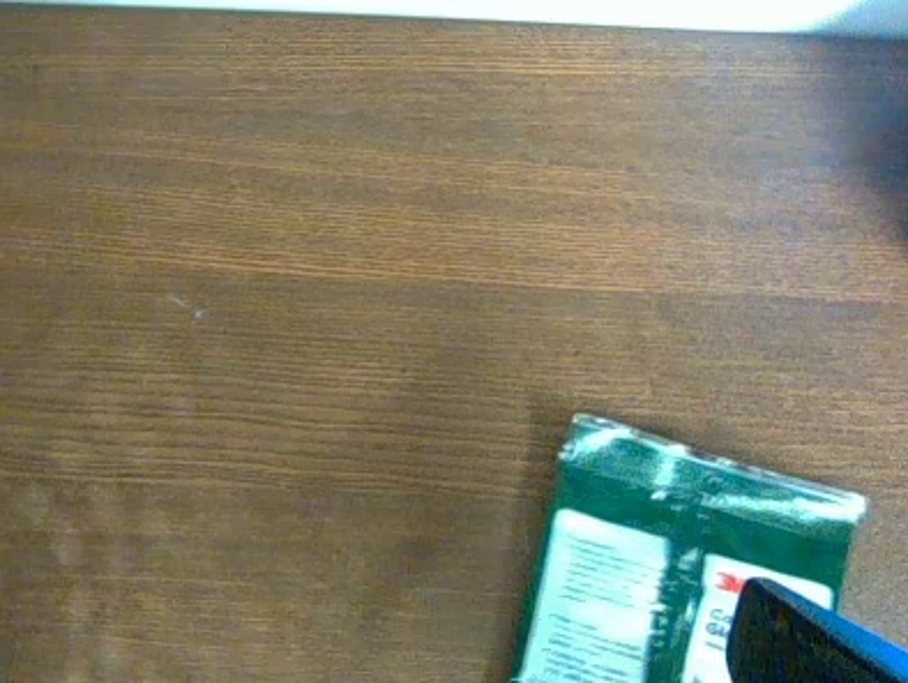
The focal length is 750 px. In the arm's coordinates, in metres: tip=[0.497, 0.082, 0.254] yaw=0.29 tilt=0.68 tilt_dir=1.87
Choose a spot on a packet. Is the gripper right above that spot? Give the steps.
Packet: pixel (678, 522)
Where the gripper would land: (366, 558)
Gap right in the picture ≈ 0.142 m
Gap up in the picture ≈ 0.017 m
Picture right, in the arm's axes = (cos(yaw), sin(yaw)) = (cos(0.29), sin(0.29)) = (0.958, 0.286)
Picture up, in the arm's axes = (-sin(yaw), cos(yaw)) = (-0.286, 0.958)
Move = gap right × picture right + gap up × picture up = 0.142 × (0.958, 0.286) + 0.017 × (-0.286, 0.958) = (0.131, 0.057) m
Target = tip + move = (0.497, 0.082) + (0.131, 0.057) = (0.628, 0.139) m
Distance to move = √(0.131² + 0.057²) = 0.143 m
Lined up (within 0.02 m)? 0.143 ≥ 0.02, so no
